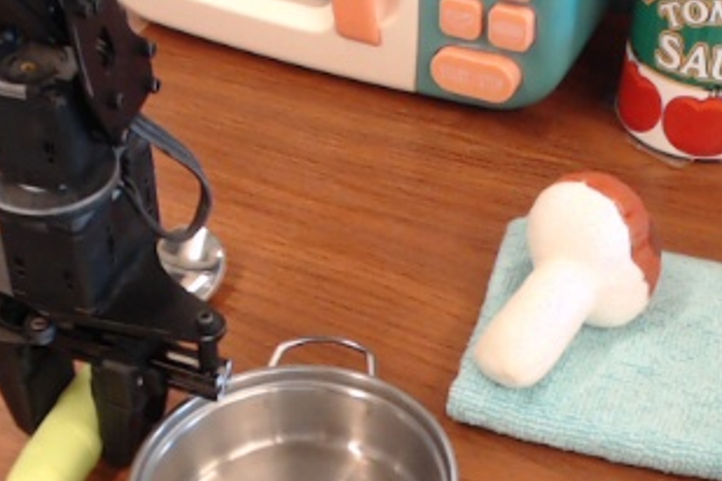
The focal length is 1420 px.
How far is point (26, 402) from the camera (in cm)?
46.5
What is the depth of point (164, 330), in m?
0.42
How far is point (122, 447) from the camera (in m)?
0.46
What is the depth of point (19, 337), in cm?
44.7
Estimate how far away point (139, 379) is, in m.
0.43
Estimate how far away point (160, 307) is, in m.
0.43
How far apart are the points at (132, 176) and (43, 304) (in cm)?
4.7
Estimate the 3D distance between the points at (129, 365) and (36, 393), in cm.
5.3
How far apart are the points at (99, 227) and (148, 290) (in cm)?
2.9
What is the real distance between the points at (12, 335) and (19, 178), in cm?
6.7
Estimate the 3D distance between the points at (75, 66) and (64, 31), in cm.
2.6
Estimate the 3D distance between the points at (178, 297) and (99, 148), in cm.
5.4
